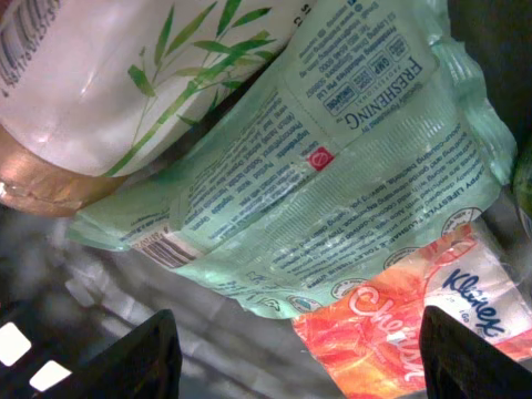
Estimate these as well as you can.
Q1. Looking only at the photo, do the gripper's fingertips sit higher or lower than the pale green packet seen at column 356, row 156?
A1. lower

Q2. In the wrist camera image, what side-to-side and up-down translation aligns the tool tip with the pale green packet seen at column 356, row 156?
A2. right by 1.4 cm, then up by 4.4 cm

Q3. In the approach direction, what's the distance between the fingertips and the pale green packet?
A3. 1.2 cm

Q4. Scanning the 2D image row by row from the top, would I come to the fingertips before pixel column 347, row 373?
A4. yes

